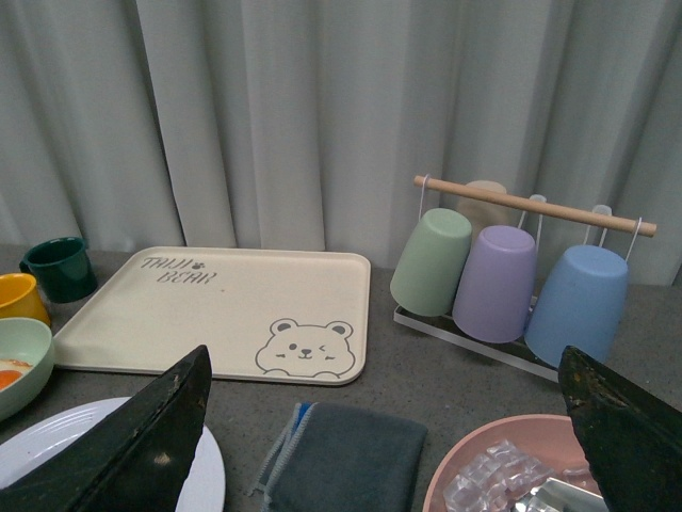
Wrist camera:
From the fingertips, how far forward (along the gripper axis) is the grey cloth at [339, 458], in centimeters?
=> Approximately 15.7 cm
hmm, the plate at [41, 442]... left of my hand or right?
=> Left
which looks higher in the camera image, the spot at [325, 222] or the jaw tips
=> The spot at [325, 222]
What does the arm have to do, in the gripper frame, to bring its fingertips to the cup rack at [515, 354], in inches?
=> 7.4 in to the right; 10.4 in down; 11.3 in forward
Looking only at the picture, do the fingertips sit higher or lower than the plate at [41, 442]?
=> Higher
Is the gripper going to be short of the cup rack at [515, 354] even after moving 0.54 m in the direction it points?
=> No
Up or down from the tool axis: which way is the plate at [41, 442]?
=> Down
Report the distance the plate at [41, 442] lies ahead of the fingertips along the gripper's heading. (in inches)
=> Approximately 6.9 in
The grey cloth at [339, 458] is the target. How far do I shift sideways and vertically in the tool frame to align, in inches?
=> 0.4 in to the left; 10.4 in down
